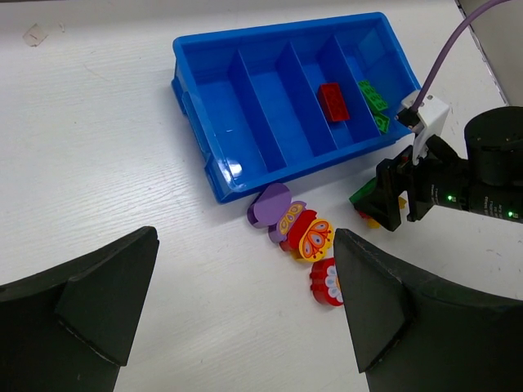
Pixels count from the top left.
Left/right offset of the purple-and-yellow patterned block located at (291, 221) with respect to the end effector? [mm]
52 mm right

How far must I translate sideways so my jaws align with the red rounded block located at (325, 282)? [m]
0.097 m right

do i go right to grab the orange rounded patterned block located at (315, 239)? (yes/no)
yes

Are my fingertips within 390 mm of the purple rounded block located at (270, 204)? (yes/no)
yes

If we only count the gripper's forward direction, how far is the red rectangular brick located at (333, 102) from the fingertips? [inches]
approx. 14.1 in

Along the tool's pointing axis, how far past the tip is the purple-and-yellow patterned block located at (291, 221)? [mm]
approx. 165 mm

